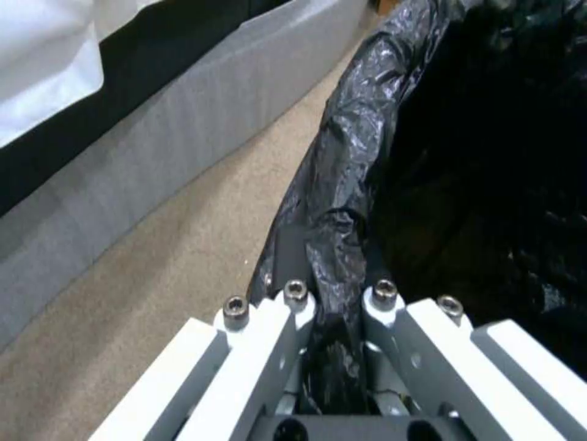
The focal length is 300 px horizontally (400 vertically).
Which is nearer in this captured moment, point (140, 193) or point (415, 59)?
point (415, 59)

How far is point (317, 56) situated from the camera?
715 mm

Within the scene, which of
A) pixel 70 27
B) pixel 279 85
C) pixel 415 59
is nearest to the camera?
pixel 415 59

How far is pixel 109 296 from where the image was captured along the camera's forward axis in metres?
0.454

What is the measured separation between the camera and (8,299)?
36.8 cm

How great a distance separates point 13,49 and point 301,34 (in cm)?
50.7

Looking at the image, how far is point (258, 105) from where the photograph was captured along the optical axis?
2.021ft

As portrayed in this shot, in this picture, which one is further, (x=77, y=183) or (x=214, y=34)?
(x=214, y=34)

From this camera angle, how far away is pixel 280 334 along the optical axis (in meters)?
0.081

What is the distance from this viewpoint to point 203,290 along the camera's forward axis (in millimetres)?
481

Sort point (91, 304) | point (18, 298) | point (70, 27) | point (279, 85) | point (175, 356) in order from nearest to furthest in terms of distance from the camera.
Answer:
point (175, 356), point (70, 27), point (18, 298), point (91, 304), point (279, 85)

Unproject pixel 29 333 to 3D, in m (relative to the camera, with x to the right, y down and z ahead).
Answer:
(-0.373, 0.121, 0.413)

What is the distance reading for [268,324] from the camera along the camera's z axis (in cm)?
8.3

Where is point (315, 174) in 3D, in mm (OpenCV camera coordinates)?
(9, -14, 130)

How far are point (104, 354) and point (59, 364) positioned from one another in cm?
5.7

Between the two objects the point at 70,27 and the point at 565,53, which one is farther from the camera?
the point at 70,27

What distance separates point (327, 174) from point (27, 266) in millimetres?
434

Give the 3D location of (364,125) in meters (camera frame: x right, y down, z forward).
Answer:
(0.031, -0.031, 0.131)

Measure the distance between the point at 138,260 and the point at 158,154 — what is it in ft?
0.445

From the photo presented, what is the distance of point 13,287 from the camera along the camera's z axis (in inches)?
14.38

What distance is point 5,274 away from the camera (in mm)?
347

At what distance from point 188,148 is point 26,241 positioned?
24.7 cm

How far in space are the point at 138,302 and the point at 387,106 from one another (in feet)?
1.471
